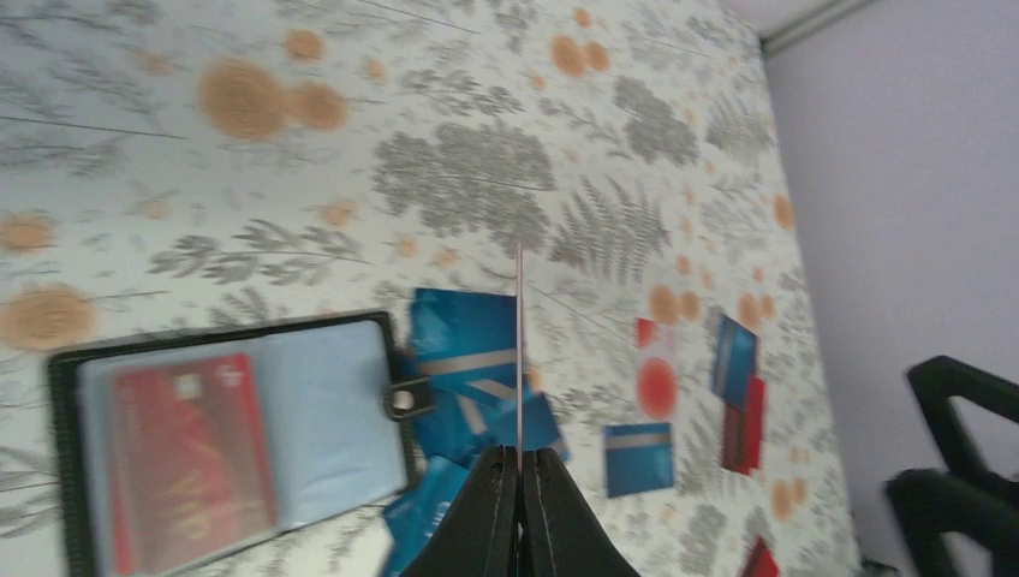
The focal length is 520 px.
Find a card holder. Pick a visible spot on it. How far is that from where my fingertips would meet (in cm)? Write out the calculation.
Where the fingertips would meet: pixel (521, 475), depth ~ 9.5 cm
Card holder: pixel (182, 445), depth ~ 23.0 cm
Forward = object depth - fingertip depth = 23.0 - 9.5 = 13.5 cm
Right of the fingertips ~ -14.9 cm
Down from the fingertips ~ 3.6 cm
Total distance = sqrt(forward**2 + right**2 + down**2) = sqrt(13.5**2 + (-14.9)**2 + 3.6**2) = 20.4 cm
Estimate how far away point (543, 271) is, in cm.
39.5
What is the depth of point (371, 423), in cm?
28.5
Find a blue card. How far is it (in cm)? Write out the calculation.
Pixel: (638, 444)
Edges: (637, 424), (641, 492)
Apparent span = sqrt((641 - 637)**2 + (492 - 424)**2) = 68 px
Real span ~ 5.3 cm
Distance = focal length * real span / apparent span = 520 * 5.3 / 68 = 40.5 cm
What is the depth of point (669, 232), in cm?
49.9
